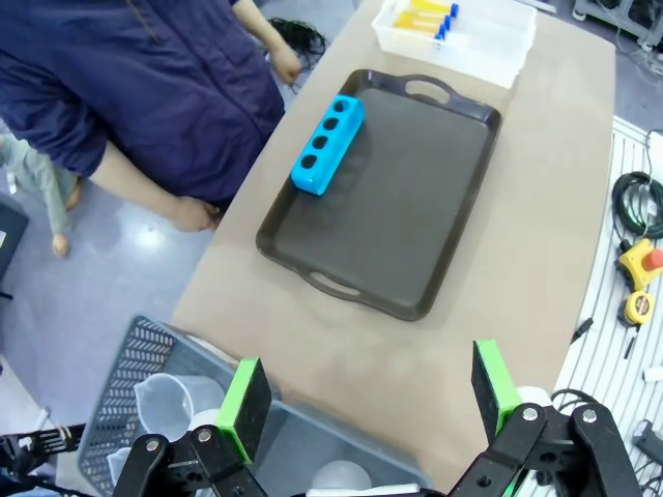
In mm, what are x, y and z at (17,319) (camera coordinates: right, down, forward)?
(-2067, 426, 1803)

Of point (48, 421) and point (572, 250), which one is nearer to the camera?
point (572, 250)

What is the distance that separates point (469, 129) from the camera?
1.957 ft

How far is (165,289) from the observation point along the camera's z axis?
1644mm

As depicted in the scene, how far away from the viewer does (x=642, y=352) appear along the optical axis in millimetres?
549

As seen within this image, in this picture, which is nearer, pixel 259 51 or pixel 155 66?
pixel 155 66

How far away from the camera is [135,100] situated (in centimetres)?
50.7

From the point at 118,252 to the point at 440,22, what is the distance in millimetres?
1803

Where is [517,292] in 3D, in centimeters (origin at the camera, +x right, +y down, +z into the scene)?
(27.2, 5.7, 51.2)

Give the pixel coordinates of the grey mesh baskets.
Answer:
(136, 357)

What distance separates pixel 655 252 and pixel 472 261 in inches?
15.12

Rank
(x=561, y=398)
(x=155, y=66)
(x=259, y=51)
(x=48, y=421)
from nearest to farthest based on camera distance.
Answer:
1. (x=155, y=66)
2. (x=561, y=398)
3. (x=259, y=51)
4. (x=48, y=421)

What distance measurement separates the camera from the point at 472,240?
1.794 ft

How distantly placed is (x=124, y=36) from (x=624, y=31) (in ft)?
8.714

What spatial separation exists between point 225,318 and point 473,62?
2.038 ft

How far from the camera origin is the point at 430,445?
0.473 metres

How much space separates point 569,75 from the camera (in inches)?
23.50

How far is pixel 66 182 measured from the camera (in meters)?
1.812
